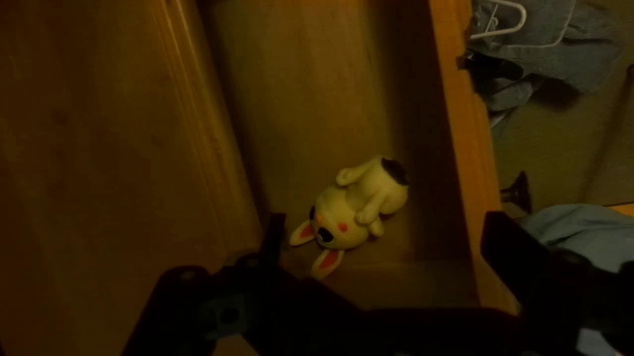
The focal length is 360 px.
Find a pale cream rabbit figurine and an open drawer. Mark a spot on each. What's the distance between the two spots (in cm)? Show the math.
Pale cream rabbit figurine: at (346, 212), depth ≈ 30.7 cm
Open drawer: at (458, 123), depth ≈ 19.0 cm
Offset across the image ≈ 7.5 cm
Depth offset = 30.7 - 19.0 = 11.7 cm
Total distance = sqrt(offset across the image^2 + depth offset^2) = sqrt(7.5^2 + 11.7^2) = 13.9 cm
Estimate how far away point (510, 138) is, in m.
0.82
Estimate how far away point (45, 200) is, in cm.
26.9
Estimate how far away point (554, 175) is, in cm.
81.0
